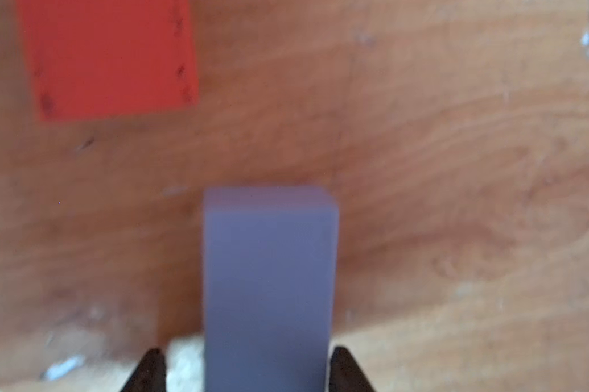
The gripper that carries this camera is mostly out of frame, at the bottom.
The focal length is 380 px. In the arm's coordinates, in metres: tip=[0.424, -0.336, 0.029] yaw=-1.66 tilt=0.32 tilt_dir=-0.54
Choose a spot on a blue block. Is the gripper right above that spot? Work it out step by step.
Blue block: pixel (267, 294)
Going straight down, the gripper lands at: (247, 367)
Offset right in the image ≈ 0.002 m
Offset up in the image ≈ 0.026 m
Image right, in the arm's axes = (cos(yaw), sin(yaw)) = (cos(-1.66), sin(-1.66)) = (-0.089, -0.996)
Image up, in the arm's axes = (-sin(yaw), cos(yaw)) = (0.996, -0.089)
Move = offset right × image right + offset up × image up = 0.002 × (-0.089, -0.996) + 0.026 × (0.996, -0.089) = (0.026, -0.004) m
Goal = tip + move = (0.424, -0.336) + (0.026, -0.004) = (0.450, -0.340) m
Length of the move = √(0.026² + (-0.004)²) = 0.026 m
Lined up (within 0.02 m)? 0.026 ≥ 0.02, so no
